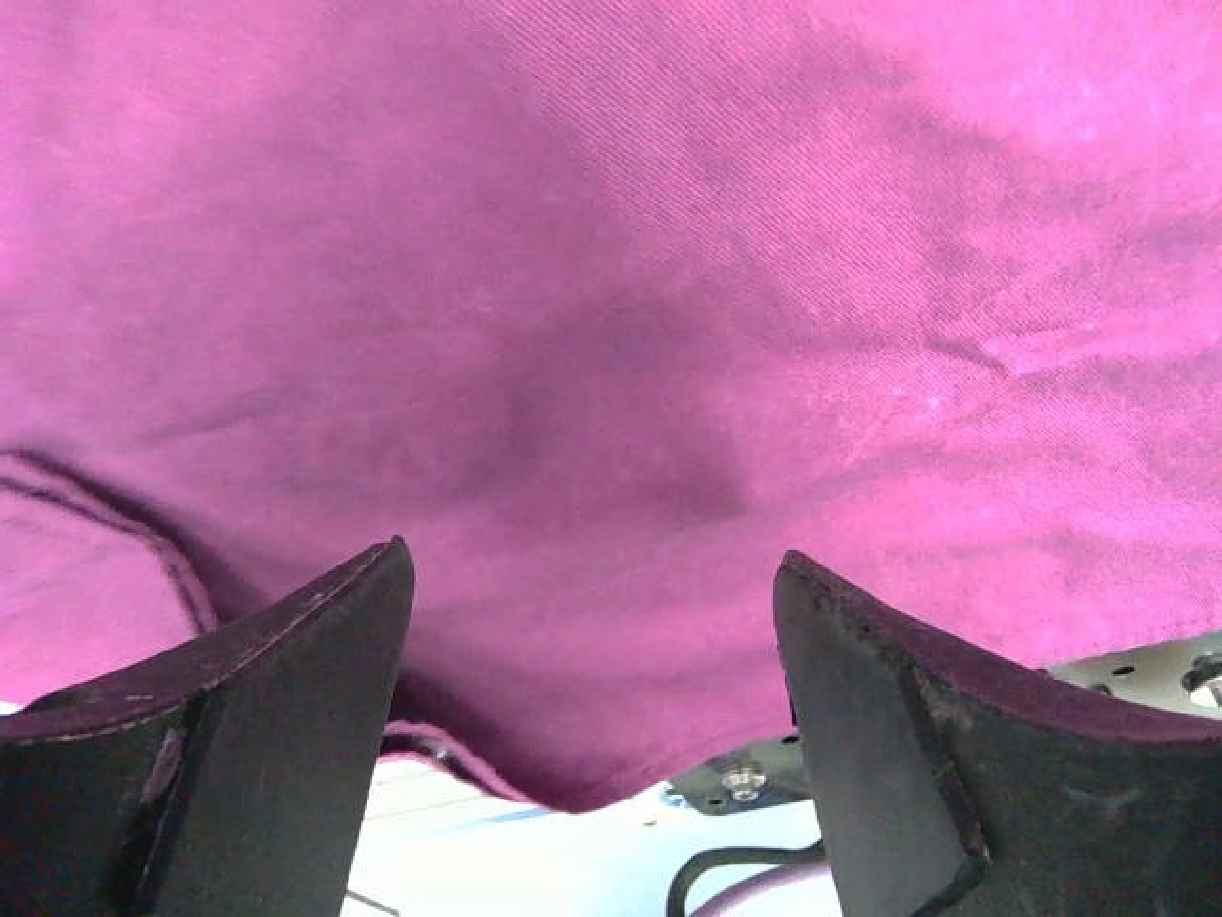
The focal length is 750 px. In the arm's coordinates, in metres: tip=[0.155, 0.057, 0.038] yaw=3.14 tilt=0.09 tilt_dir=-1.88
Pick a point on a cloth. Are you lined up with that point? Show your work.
Cloth: at (617, 300)
Spot straight below the gripper: (587, 488)
Offset right in the image ≈ 0.006 m
Offset up in the image ≈ 0.048 m
Image right, in the arm's axes = (cos(yaw), sin(yaw)) = (cos(3.14), sin(3.14)) = (-1.000, 0.002)
Image up, in the arm's axes = (-sin(yaw), cos(yaw)) = (-0.002, -1.000)
Move = offset right × image right + offset up × image up = 0.006 × (-1.000, 0.002) + 0.048 × (-0.002, -1.000) = (-0.006, -0.048) m
Target = tip + move = (0.155, 0.057) + (-0.006, -0.048) = (0.149, 0.009) m
Length of the move = √((-0.006)² + (-0.048)²) = 0.048 m
Lined up (within 0.02 m)? 0.048 ≥ 0.02, so no
